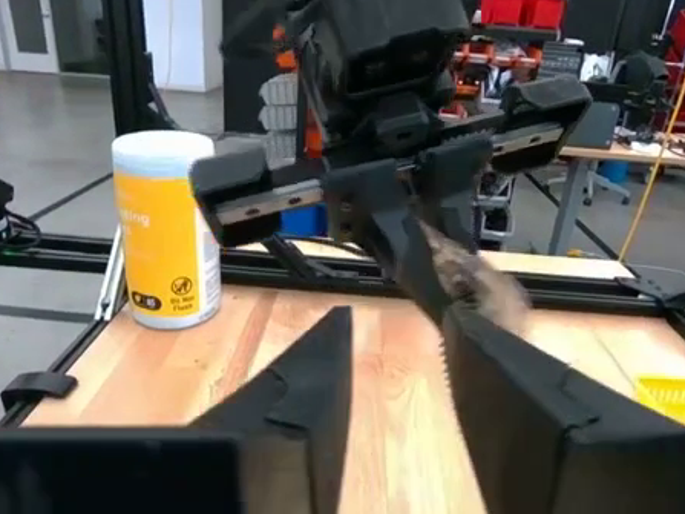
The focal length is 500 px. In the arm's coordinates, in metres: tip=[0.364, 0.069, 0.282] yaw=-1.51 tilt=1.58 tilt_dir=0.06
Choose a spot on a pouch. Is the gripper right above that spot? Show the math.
Pouch: at (469, 287)
Where the gripper would land: below the image
Offset right in the image ~ 0.040 m
Offset up in the image ~ 0.087 m
Image right, in the arm's axes = (cos(yaw), sin(yaw)) = (cos(-1.51), sin(-1.51)) = (0.061, -0.998)
Image up, in the arm's axes = (-sin(yaw), cos(yaw)) = (0.998, 0.061)
Move = offset right * image right + offset up * image up = 0.040 * (0.061, -0.998) + 0.087 * (0.998, 0.061) = (0.089, -0.035) m
New position = tip + move = (0.364, 0.069) + (0.089, -0.035) = (0.453, 0.034) m
Length of the move = sqrt(0.089**2 + (-0.035)**2) = 0.096 m
Lined up (within 0.02 m)? 0.096 >= 0.02, so no
